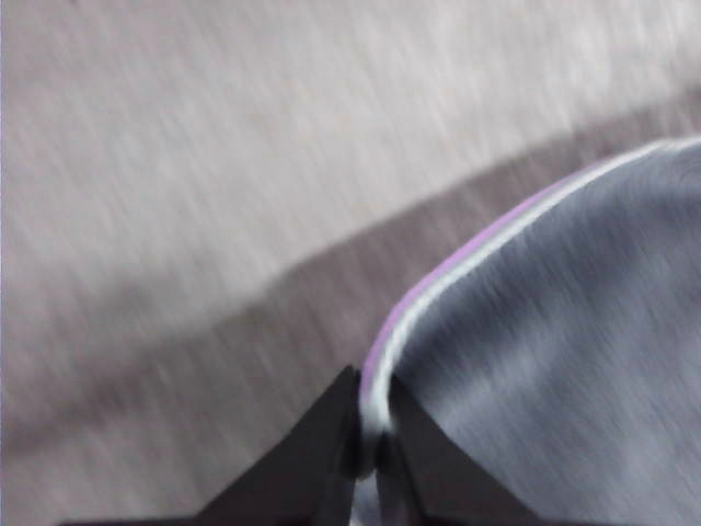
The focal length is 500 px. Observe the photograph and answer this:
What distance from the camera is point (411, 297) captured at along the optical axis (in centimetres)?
13.8

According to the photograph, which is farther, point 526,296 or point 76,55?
point 526,296

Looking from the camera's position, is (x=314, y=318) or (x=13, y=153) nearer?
(x=13, y=153)

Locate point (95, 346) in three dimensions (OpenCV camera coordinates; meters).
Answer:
(-0.056, 0.018, 0.104)

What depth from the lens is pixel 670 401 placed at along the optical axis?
0.568ft

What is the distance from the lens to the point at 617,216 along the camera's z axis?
175 mm

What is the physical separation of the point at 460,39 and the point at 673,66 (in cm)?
11.6

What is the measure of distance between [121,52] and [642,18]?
20.5 centimetres

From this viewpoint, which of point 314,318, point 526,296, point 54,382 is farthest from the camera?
point 526,296

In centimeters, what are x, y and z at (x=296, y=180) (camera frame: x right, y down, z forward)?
(-1.8, -2.1, 12.9)

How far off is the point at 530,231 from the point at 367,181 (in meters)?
0.057

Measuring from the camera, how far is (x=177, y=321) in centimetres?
11.2

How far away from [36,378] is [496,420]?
115mm

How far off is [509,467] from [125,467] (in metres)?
0.101

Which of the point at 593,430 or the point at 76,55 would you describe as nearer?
the point at 76,55

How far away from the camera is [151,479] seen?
0.106m

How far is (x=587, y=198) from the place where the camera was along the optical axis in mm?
171

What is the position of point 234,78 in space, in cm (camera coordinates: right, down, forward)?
(-3.3, -4.6, 12.6)

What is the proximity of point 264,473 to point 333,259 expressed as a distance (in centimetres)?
6.4

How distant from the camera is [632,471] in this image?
161 mm

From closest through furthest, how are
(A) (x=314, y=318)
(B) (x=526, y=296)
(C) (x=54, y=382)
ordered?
1. (C) (x=54, y=382)
2. (A) (x=314, y=318)
3. (B) (x=526, y=296)

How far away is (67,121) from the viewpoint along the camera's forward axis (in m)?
0.108

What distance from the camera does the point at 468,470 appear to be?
78 millimetres
